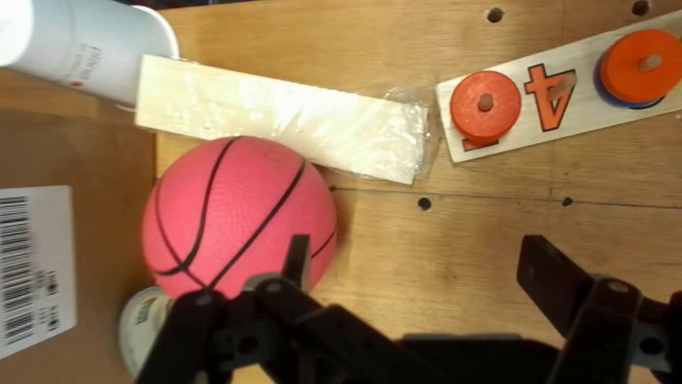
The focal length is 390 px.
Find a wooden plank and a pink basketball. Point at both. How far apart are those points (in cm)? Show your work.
Wooden plank: pixel (590, 115), depth ~ 23.2 cm
Pink basketball: pixel (240, 196), depth ~ 19.9 cm
Gap across the image ~ 20.5 cm
Depth gap = 23.2 - 19.9 = 3.3 cm
Straight-line distance = sqrt(gap across the image**2 + depth gap**2) = sqrt(20.5**2 + 3.3**2) = 20.8 cm
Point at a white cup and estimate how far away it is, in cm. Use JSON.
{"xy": [74, 41], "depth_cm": 25.1}
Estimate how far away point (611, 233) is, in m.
0.245
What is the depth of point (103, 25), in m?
0.266
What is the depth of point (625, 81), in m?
0.207
